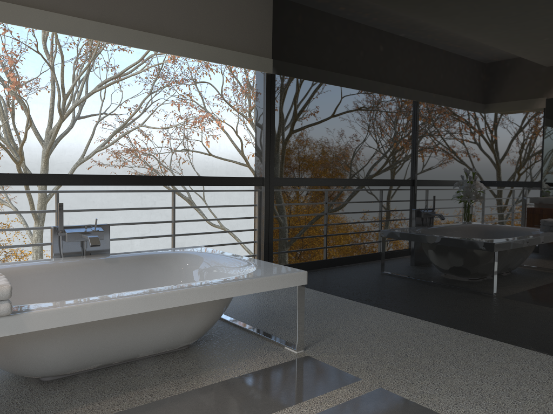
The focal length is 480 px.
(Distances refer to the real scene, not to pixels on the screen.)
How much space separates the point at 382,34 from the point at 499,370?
2660 mm

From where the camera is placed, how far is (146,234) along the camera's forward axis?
5811 millimetres

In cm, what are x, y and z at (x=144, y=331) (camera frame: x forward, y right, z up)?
(260, -72, -70)

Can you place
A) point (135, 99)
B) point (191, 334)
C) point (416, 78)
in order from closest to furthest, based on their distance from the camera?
point (191, 334), point (416, 78), point (135, 99)

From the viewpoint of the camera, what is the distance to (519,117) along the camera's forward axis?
121 inches

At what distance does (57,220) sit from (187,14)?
143 inches

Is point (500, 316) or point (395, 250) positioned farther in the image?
point (395, 250)

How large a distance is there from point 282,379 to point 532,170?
6.62ft

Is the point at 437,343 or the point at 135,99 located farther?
the point at 135,99

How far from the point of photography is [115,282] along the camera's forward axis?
131 inches

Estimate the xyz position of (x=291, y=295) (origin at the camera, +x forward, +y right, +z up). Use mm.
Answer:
(4407, 142, -857)

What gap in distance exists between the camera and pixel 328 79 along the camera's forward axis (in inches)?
174

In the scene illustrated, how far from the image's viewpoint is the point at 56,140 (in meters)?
16.3

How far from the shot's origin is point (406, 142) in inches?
148

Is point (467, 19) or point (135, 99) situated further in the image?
point (135, 99)

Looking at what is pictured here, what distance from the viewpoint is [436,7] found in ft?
11.6

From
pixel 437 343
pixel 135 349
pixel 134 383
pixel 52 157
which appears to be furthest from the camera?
pixel 52 157

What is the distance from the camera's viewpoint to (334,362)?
2.81 meters

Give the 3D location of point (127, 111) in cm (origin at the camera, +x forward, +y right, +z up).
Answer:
(588, -183, 111)

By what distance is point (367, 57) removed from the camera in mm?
4057

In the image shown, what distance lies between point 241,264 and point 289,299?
3.74 feet

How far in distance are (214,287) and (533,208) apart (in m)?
2.06

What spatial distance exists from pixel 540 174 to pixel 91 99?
4.76 meters
